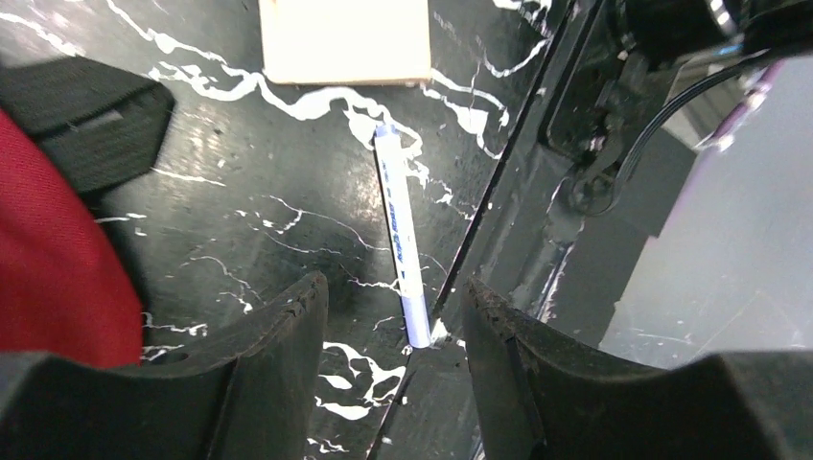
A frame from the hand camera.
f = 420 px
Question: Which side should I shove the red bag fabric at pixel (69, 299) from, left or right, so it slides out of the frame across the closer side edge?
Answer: Right.

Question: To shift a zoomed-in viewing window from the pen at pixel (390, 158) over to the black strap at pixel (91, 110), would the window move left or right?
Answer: Left.

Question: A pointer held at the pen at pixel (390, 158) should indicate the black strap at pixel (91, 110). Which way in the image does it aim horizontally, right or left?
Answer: Left.

